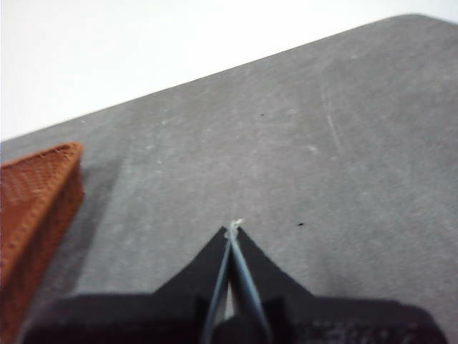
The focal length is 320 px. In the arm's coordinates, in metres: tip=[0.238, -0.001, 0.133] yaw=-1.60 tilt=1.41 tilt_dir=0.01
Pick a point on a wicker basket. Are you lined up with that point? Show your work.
Wicker basket: pixel (27, 198)
Going straight down, the gripper lands: below the picture
Gap right in the picture ≈ -0.331 m
Gap up in the picture ≈ 0.285 m
Picture right, in the arm's axes = (cos(yaw), sin(yaw)) = (cos(-1.60), sin(-1.60)) = (-0.029, -1.000)
Picture up, in the arm's axes = (-sin(yaw), cos(yaw)) = (1.000, -0.029)
Move = gap right × picture right + gap up × picture up = -0.331 × (-0.029, -1.000) + 0.285 × (1.000, -0.029) = (0.295, 0.323) m
Goal = tip + move = (0.238, -0.001) + (0.295, 0.323) = (0.533, 0.322) m
Length of the move = √(0.295² + 0.323²) = 0.437 m
Lined up (within 0.02 m)? 0.437 ≥ 0.02, so no
